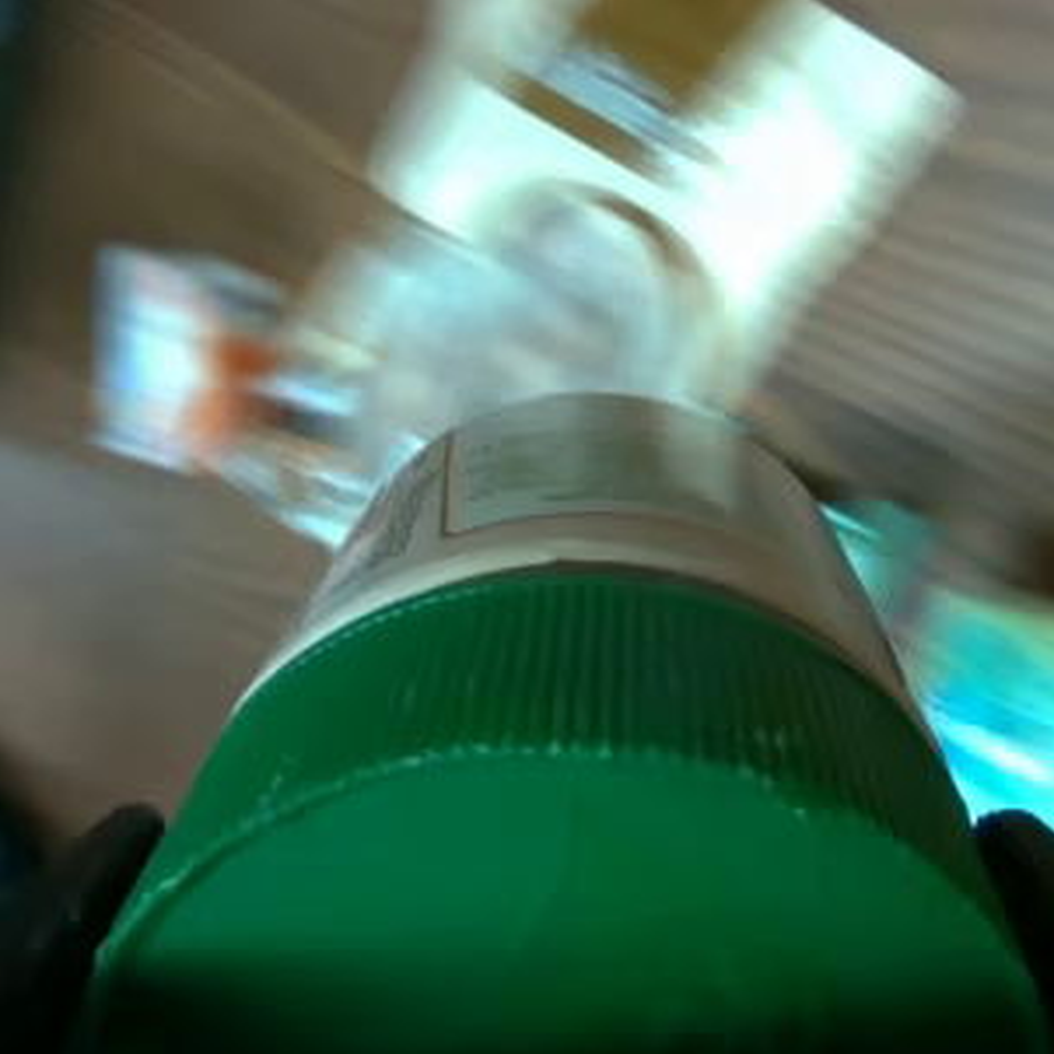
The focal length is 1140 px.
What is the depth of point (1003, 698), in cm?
26.3
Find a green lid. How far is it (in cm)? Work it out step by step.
Position in the image: (569, 842)
Edges: (173, 828), (964, 828)
Apparent size = 964 - 173 = 791 px
Actual size ≈ 5.4 cm
Depth = focal length × actual size / apparent size = 1140 × 5.4 / 791 = 7.8 cm
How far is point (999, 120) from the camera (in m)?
0.29
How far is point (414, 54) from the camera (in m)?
0.40
